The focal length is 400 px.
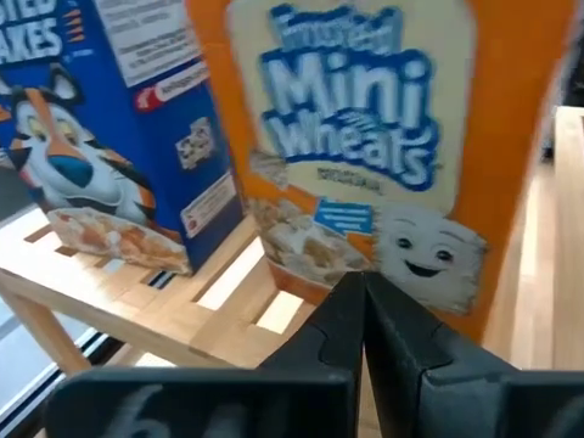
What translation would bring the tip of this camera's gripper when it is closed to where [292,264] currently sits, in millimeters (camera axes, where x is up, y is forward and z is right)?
(6, 17, -20)

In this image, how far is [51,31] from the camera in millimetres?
113

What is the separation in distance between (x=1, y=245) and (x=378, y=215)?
7.26 inches

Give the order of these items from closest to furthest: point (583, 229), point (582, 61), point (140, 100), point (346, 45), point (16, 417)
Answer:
point (346, 45), point (140, 100), point (583, 229), point (16, 417), point (582, 61)

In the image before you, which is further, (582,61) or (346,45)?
(582,61)

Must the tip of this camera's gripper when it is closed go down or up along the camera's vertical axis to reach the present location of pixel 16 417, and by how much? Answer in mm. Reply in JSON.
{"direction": "down", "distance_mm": 119}

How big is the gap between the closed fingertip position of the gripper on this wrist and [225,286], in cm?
6.3

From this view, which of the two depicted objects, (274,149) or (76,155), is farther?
(76,155)

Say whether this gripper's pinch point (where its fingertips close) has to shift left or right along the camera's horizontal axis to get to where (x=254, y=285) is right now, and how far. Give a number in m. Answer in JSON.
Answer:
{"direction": "left", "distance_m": 0.034}

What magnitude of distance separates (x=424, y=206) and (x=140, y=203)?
0.327ft

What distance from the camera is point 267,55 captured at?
0.259ft

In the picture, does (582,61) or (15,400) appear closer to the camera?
(15,400)

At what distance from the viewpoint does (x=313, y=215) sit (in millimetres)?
104

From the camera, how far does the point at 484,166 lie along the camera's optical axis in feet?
0.23

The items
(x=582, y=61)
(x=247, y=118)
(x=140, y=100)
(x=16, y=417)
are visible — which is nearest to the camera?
(x=247, y=118)

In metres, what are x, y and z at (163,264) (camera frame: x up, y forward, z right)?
(-0.018, 0.159, -0.050)

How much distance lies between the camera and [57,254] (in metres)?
0.18

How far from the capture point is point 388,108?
74mm

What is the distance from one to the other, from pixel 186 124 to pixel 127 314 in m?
0.07

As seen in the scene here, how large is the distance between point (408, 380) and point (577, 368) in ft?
0.24

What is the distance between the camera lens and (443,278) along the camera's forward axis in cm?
9.4

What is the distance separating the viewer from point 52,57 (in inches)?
4.66

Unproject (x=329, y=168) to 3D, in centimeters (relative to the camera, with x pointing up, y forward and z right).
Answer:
(1.2, 9.1, 0.9)

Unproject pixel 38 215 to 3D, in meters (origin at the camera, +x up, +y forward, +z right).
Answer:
(0.001, 0.208, -0.126)

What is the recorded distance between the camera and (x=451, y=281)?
9.4 centimetres

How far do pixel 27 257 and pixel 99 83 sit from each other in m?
0.11

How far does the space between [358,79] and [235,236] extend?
0.11m
